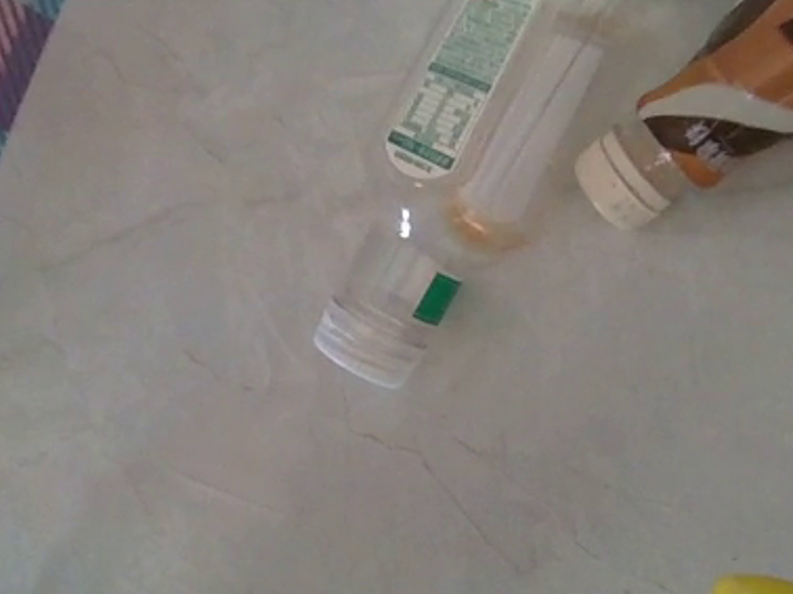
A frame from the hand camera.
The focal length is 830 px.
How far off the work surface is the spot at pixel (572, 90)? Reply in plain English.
It's 18 mm up.
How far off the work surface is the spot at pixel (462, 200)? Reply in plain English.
It's 37 mm up.
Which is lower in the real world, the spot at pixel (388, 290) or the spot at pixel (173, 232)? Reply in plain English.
It's the spot at pixel (173, 232).
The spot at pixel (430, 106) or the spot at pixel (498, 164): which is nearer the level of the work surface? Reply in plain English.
The spot at pixel (498, 164) is lower.
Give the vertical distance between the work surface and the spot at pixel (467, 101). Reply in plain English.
It's 58 mm up.
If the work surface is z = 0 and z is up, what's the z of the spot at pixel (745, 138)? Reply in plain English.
It's 30 mm up.
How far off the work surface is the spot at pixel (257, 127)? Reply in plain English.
It's 0 mm up.
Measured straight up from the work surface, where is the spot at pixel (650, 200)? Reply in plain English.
Its height is 25 mm.
